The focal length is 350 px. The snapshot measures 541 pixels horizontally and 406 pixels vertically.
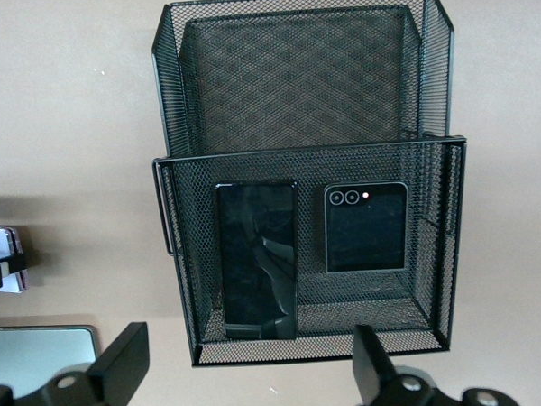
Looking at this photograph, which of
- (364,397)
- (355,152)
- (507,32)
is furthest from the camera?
(507,32)

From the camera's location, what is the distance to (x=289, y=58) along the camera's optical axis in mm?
399

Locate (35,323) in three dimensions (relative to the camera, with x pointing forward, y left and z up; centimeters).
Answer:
(49.6, 33.4, -17.1)

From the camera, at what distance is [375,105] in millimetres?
410

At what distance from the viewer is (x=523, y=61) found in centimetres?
39.6

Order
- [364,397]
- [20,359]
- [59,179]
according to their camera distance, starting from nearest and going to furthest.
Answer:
[364,397] < [59,179] < [20,359]

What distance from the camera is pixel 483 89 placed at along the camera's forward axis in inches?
15.93

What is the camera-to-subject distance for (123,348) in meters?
0.13

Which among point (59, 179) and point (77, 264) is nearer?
point (59, 179)

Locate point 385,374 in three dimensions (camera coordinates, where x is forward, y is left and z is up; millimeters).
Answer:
(113, -38, -56)

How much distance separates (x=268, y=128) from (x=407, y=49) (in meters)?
0.18

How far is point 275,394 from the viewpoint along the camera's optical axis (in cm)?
51.9

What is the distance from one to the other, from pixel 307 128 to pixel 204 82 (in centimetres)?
13.2

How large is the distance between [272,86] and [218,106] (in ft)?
0.23

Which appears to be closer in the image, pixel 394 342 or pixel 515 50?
pixel 394 342

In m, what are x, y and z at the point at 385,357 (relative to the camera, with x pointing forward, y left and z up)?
(0.120, -0.040, -0.054)

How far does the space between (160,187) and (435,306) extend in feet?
0.93

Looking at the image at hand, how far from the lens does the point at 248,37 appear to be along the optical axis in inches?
15.53

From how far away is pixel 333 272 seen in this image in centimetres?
31.4

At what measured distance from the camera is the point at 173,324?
0.49 meters

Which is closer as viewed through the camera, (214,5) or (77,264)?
(214,5)

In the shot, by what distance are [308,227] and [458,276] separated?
0.27 meters

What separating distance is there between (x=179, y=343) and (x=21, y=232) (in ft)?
0.85
